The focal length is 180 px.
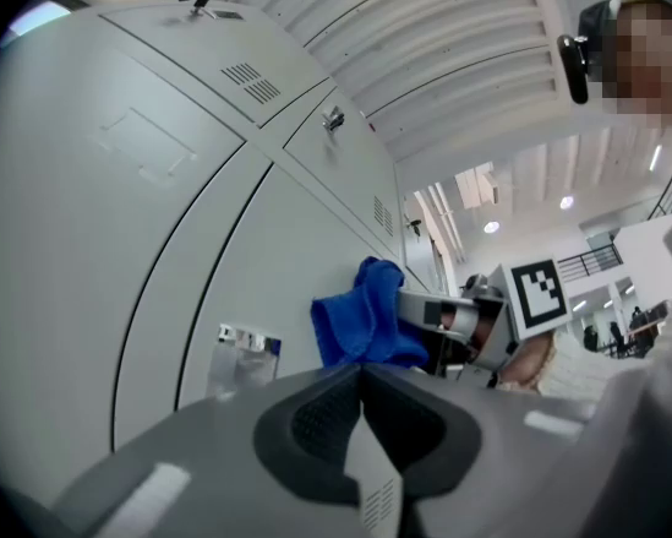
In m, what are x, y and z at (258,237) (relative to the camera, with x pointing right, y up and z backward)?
(-0.057, 0.024, -0.133)

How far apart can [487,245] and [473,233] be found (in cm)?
68.1

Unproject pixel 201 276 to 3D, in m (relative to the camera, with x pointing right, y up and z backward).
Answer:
(-0.079, -0.004, -0.097)

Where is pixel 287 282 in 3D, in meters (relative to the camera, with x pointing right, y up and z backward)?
(-0.038, -0.010, -0.142)

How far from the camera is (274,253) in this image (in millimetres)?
140

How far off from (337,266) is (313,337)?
0.078 meters

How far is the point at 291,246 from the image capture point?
0.507 feet

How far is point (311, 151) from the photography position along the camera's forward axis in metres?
0.214

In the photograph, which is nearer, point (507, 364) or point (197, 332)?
point (197, 332)

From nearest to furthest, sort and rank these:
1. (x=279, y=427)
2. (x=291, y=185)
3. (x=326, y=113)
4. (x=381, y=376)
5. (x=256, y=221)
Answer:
(x=279, y=427), (x=381, y=376), (x=256, y=221), (x=291, y=185), (x=326, y=113)

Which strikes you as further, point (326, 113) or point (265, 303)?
point (326, 113)

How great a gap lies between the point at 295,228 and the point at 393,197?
34.5 centimetres

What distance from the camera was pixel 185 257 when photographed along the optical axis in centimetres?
9.2

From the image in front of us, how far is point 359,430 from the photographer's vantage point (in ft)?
0.483

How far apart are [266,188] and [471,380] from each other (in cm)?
24.9

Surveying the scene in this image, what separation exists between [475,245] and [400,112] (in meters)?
6.175

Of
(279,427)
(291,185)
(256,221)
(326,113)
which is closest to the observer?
(279,427)

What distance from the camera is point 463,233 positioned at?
5557mm

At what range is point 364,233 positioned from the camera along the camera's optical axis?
258mm

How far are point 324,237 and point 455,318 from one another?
14.7 cm

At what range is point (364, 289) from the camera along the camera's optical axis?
0.169 m

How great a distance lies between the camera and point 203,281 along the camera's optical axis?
0.320ft

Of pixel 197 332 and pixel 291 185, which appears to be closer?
pixel 197 332
